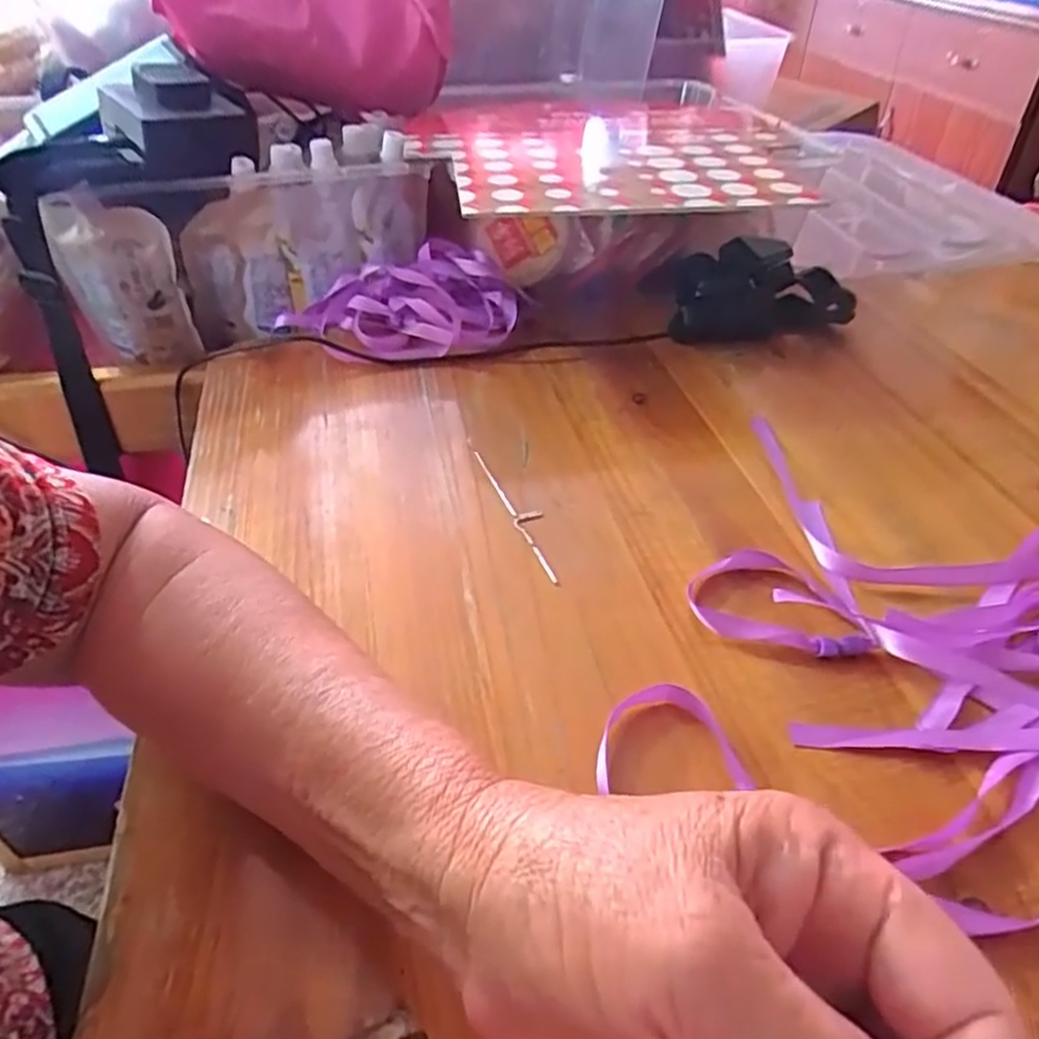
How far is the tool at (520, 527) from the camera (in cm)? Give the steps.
Edge pixels: (472, 451), (559, 582)
True size across the line of sight ≈ 8.1 cm
Apparent size = √((559 − 472)² + (582 − 451)²) = 157 px
Focal length ≈ 740 px
Distance = focal length × true size ÷ apparent size = 740 × 8.1 ÷ 157 = 38.2 cm
